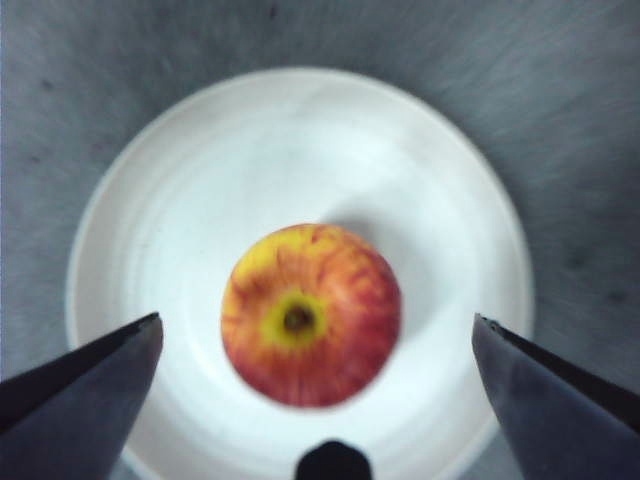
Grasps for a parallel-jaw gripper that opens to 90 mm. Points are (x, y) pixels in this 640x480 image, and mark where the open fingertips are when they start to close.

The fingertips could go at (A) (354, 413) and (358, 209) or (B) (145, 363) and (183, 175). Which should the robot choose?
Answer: A

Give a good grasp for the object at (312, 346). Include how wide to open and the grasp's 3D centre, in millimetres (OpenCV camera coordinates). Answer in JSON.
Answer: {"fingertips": [[230, 240], [401, 380]], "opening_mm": 88, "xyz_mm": [-5, 28, 179]}

